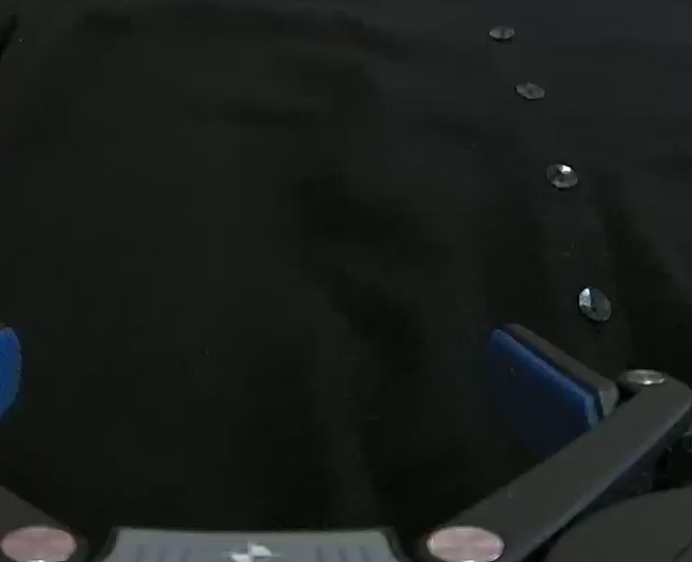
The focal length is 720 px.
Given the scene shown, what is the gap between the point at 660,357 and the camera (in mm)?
215

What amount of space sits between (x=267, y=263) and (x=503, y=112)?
12.4 cm

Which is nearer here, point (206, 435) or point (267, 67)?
point (206, 435)

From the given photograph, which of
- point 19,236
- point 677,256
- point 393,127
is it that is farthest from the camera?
point 393,127

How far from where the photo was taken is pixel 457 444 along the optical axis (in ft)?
0.633

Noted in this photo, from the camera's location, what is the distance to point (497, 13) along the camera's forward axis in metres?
0.353

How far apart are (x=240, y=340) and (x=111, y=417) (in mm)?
43

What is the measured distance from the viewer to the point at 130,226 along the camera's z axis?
225 millimetres

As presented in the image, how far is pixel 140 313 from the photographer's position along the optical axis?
0.205 m

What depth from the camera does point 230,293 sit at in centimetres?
21.6

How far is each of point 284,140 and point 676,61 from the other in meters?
0.213

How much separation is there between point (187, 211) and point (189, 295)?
3.5 centimetres

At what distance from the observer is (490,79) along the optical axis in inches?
11.84

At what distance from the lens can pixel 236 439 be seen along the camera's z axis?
0.611ft

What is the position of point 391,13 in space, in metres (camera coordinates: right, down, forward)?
(0.024, -0.129, 0.336)

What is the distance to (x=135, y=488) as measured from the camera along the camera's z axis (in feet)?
0.566

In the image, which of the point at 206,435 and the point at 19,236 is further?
the point at 19,236

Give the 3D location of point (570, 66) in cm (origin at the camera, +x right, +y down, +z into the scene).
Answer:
(10.7, -9.6, 31.6)

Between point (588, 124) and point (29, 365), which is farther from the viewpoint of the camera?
point (588, 124)

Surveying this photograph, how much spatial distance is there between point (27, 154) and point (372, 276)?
0.409ft

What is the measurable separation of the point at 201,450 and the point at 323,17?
22.1 centimetres

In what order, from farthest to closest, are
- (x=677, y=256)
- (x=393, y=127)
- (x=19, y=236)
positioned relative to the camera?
1. (x=393, y=127)
2. (x=677, y=256)
3. (x=19, y=236)

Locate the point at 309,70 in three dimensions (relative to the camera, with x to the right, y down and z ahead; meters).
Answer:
(-0.015, -0.088, 0.295)
